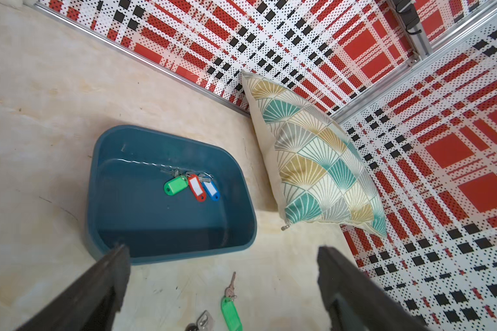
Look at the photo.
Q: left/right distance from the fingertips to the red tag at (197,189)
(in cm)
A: It's 4.3 centimetres left.
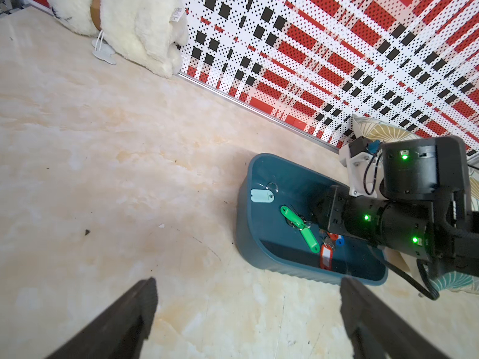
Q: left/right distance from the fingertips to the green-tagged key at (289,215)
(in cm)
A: It's 7.6 centimetres right.
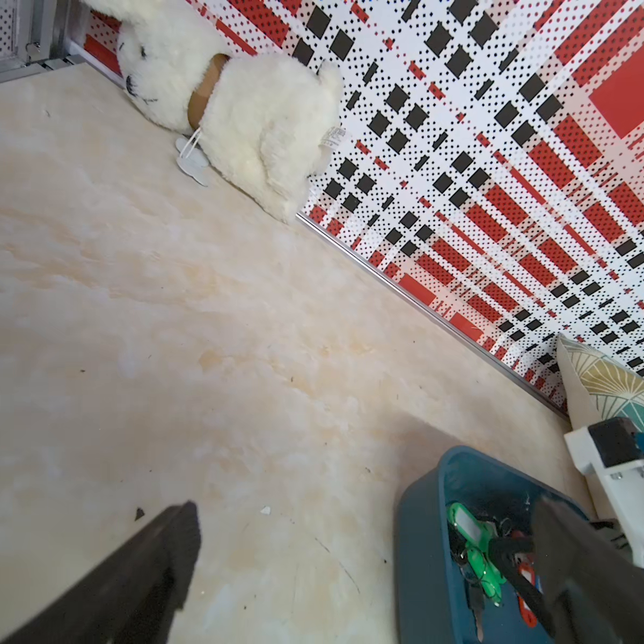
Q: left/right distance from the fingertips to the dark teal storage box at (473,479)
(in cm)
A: It's 10.3 centimetres right.
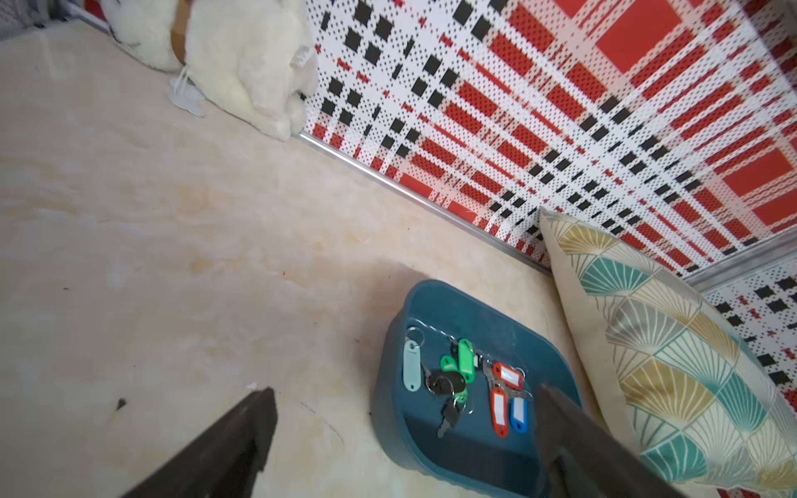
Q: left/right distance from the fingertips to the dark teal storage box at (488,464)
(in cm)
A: It's 9.0 centimetres right.
